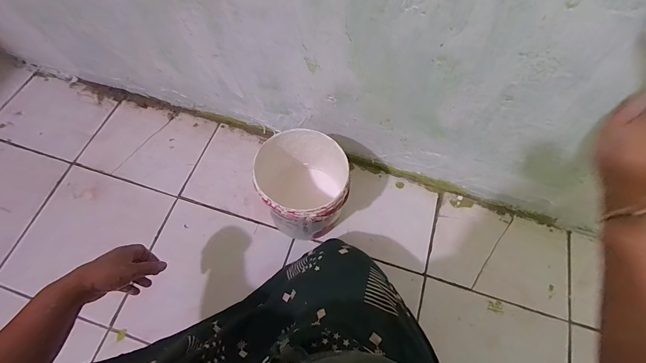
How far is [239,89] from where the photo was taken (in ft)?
2.263

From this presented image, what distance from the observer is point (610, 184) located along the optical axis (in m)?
0.311

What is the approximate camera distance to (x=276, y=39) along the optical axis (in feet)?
1.719

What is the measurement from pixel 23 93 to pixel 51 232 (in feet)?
1.449

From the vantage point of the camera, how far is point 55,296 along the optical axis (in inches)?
15.16

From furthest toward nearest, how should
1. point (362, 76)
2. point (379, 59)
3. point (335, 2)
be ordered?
point (362, 76)
point (379, 59)
point (335, 2)

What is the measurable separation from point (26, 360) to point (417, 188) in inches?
28.33

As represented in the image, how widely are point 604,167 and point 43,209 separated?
1.006 m

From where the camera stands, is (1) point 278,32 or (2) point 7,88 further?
(2) point 7,88

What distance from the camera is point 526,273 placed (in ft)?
2.217

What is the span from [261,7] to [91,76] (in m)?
0.630

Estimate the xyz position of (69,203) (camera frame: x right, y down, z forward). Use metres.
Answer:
(-0.592, 0.052, 0.720)

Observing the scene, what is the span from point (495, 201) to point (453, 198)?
89 mm

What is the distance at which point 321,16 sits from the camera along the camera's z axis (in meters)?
0.450

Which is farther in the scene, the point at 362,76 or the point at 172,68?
the point at 172,68

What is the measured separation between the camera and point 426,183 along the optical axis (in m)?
0.761

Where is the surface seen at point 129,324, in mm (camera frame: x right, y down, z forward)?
(-394, 291, 630)

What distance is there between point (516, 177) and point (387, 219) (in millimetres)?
279

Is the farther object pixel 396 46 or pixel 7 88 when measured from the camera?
pixel 7 88

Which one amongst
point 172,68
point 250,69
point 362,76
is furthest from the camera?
point 172,68

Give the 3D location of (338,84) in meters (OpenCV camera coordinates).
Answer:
(0.029, -0.179, 0.569)

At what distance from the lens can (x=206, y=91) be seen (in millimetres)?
757

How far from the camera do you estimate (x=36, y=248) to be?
69.1cm
